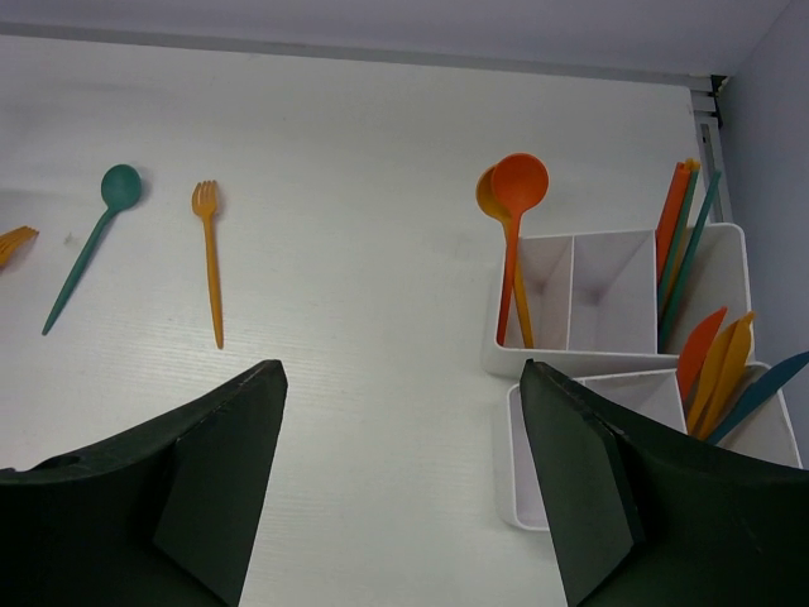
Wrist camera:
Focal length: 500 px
The camera sees the organizer at x=590, y=283 at a depth of 43 centimetres.
With respect to the fingers, the orange spoon at x=518, y=176 is located on the right.
The TCP must translate sideways to align with the teal spoon at x=121, y=189, by 27 centimetres to the left.
Along where the gripper points, the separation between its tips and the orange spoon at x=518, y=176 is 23 centimetres.
The horizontal offset in the image from the tool tip to the organizer at x=590, y=283 is 16 centimetres to the right.
The image puts the teal spoon at x=121, y=189 at a depth of 48 centimetres.
